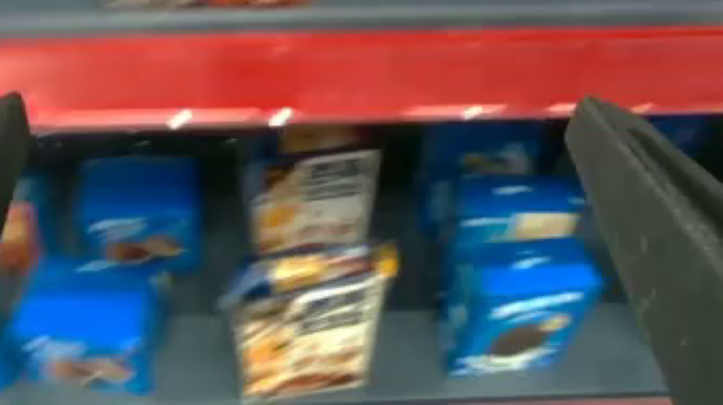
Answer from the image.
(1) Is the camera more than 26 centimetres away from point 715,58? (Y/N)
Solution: Y
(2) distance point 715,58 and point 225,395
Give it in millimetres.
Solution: 479 millimetres
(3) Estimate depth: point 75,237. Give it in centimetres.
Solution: 68.2 centimetres
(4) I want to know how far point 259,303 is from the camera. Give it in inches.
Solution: 21.3 inches
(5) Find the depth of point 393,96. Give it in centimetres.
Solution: 32.9 centimetres
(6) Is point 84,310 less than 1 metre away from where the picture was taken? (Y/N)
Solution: Y
